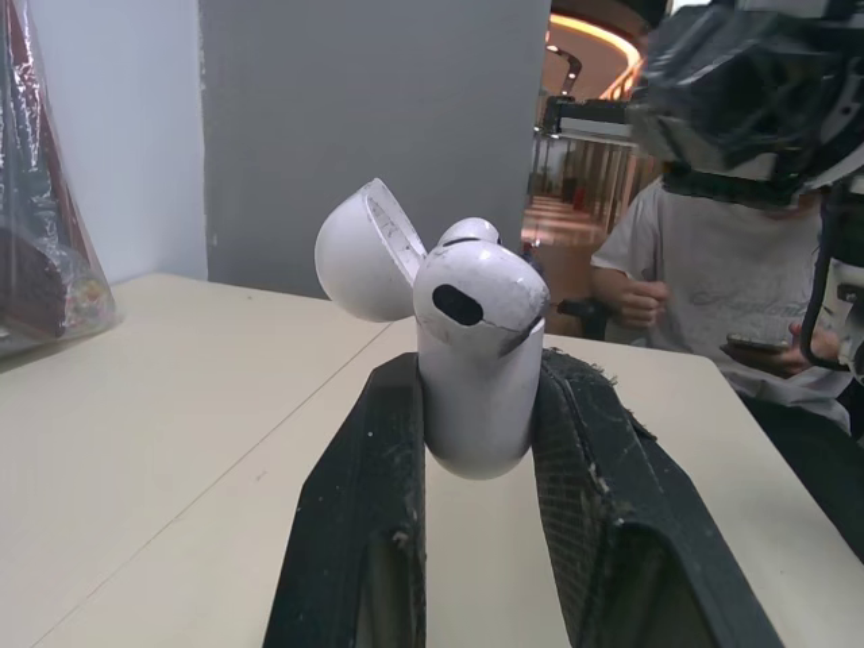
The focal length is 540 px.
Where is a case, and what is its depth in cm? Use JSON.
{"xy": [475, 390], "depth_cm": 7.8}
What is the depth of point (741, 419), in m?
0.498
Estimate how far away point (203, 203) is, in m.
0.923
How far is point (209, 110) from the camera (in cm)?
85.5
